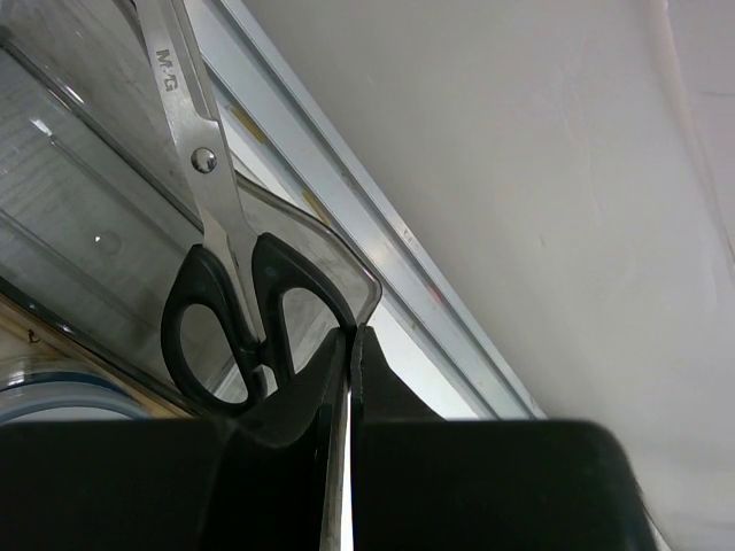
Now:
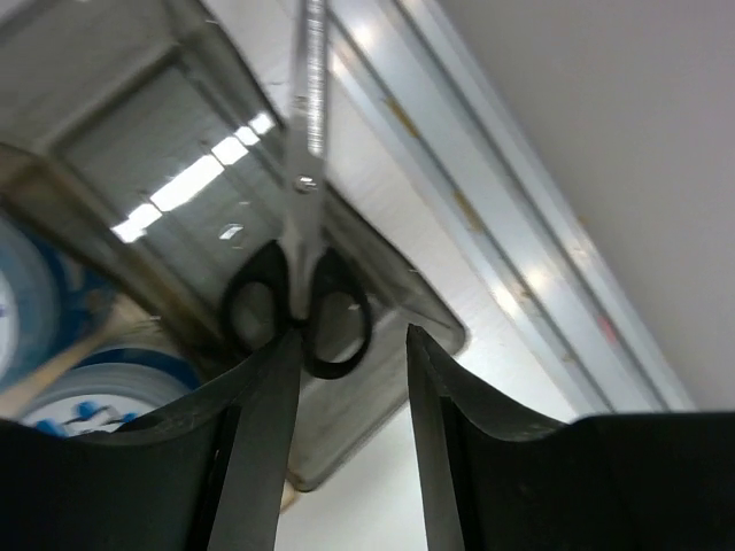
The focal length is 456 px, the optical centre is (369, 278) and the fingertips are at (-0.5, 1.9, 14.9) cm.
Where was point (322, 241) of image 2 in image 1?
[250, 227]
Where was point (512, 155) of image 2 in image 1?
[346, 156]
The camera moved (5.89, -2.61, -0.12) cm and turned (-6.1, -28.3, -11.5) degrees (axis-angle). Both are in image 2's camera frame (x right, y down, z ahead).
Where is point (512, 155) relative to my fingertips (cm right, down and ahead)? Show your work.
In image 1: (346, 156)
Lens distortion: small
Corrected for the turn = (346, 156) rotated by (6.1, 28.3, 11.5) degrees = (625, 106)
Disparity in x = 625 − 512 = 113 px
Pixels from centre = 625 − 369 = 256 px
Depth = (focal length × move right − pixels from centre × move ahead) / disparity = (456 × 5.89 − 256 × (-0.12)) / 113 = (2685.84 − (-30.72)) / 113 = 2716.56 / 113 = 24.0 cm
Right of the camera = (x − centre x) × depth / focal length = (512 − 369) × 24.0 / 456 = 7.5 cm
Down from the camera = (y − centre y) × depth / focal length = (155 − 278) × 24.0 / 456 = -6.5 cm
From the fingertips = (right, down, depth) − fingertips = (7.5, -6.5, 24.0) − (-0.5, 1.9, 14.9) = (8.0, -8.4, 9.1) cm
Between the fingers? no
